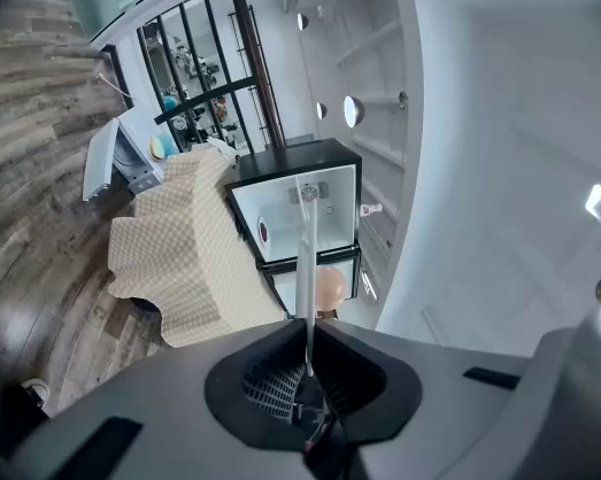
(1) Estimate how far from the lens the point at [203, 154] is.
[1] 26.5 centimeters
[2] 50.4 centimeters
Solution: [2]
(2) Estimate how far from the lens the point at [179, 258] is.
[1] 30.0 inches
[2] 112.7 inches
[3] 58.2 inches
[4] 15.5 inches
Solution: [4]
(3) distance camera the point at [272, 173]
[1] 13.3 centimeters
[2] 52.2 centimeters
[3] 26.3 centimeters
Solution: [2]
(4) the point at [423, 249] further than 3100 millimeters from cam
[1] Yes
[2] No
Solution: [2]
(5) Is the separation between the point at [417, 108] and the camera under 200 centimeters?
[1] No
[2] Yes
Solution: [2]
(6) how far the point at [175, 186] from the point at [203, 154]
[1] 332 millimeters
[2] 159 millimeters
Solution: [2]
